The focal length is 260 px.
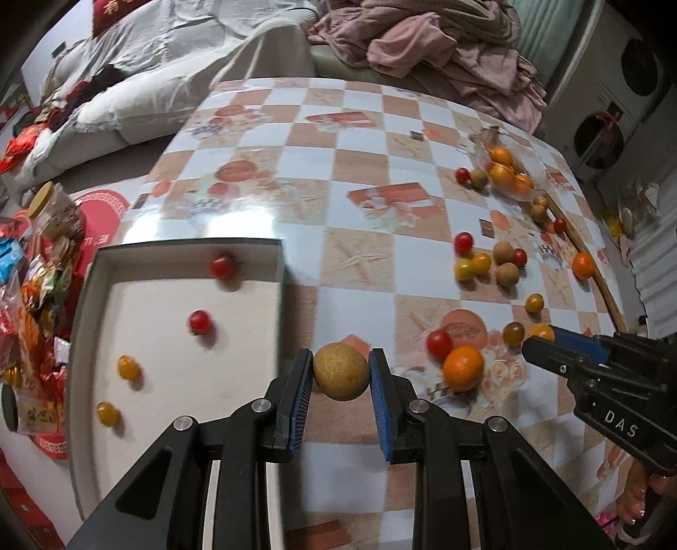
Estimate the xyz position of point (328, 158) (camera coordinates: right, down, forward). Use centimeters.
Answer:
(-1.5, -15.8, 28.9)

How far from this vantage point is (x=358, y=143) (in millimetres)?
306

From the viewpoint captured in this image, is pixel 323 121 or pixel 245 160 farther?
pixel 323 121

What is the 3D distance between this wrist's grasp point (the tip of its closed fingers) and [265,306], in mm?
103

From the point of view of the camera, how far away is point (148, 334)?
185 millimetres

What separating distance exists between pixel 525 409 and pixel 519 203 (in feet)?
0.909

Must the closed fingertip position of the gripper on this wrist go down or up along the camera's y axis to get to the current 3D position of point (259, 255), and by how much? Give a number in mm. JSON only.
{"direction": "up", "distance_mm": 63}

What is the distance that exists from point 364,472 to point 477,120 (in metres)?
0.567

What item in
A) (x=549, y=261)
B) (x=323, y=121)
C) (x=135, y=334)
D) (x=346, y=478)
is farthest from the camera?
(x=323, y=121)

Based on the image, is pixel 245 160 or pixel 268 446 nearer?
pixel 268 446

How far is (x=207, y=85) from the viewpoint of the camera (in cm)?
68.0

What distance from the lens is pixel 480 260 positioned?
0.231 metres

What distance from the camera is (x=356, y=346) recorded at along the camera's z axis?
0.205 meters

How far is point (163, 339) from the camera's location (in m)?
0.185

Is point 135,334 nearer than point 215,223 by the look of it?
Yes

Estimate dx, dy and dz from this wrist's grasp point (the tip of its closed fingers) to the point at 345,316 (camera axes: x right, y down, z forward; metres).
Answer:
(0.003, -0.012, 0.084)

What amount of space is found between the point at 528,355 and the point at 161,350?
0.284 meters

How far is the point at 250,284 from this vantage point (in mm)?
216

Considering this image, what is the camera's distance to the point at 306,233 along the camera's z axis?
243 mm

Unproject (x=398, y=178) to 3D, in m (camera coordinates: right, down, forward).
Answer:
(0.067, -0.131, 0.284)

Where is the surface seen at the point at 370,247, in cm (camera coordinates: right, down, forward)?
(2.8, -3.9, 24.3)

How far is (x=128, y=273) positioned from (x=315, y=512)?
28.4cm

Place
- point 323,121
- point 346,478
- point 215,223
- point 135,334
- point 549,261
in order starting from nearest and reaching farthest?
point 346,478 → point 135,334 → point 215,223 → point 549,261 → point 323,121

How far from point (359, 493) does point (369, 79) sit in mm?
1005

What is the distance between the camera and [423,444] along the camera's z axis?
61mm

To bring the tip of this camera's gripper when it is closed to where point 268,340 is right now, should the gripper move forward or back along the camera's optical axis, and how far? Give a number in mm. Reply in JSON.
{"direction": "forward", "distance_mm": 67}

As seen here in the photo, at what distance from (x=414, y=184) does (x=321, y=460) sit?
0.976 feet
